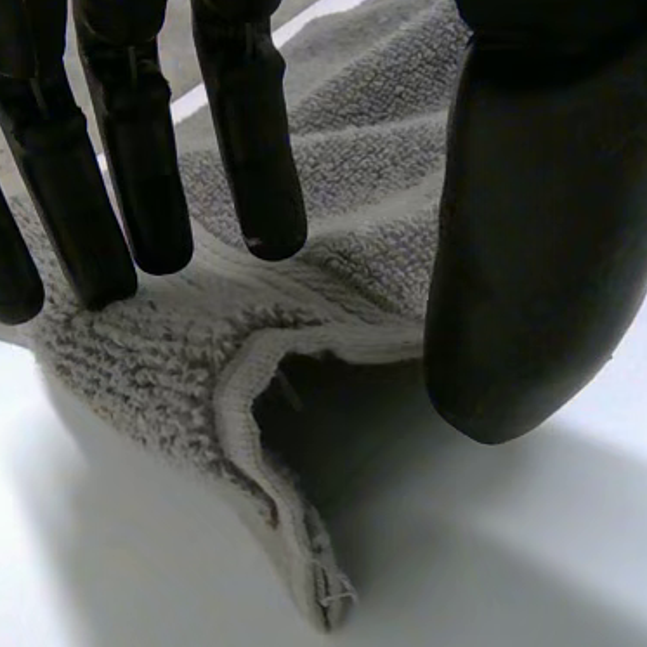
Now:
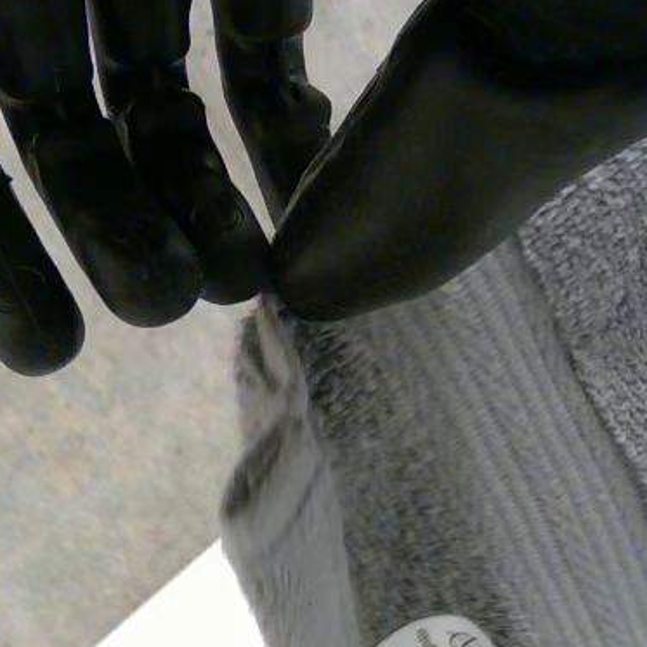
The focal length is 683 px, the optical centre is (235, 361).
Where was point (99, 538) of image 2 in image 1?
out of view
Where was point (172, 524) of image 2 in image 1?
out of view
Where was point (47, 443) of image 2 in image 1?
out of view
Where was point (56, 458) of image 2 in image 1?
out of view
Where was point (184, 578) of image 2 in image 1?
out of view
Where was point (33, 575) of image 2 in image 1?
out of view
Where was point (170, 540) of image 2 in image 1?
out of view
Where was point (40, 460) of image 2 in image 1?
out of view
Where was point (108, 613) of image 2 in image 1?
out of view
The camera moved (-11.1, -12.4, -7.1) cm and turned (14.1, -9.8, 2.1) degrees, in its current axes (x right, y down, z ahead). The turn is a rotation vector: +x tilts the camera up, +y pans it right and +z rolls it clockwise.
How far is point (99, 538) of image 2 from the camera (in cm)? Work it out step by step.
Same point in image 1: out of view, so can't triangulate
Estimated depth ≈ 66.7 cm
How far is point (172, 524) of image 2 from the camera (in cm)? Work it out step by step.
Same point in image 1: out of view, so can't triangulate
Estimated depth ≈ 69.0 cm
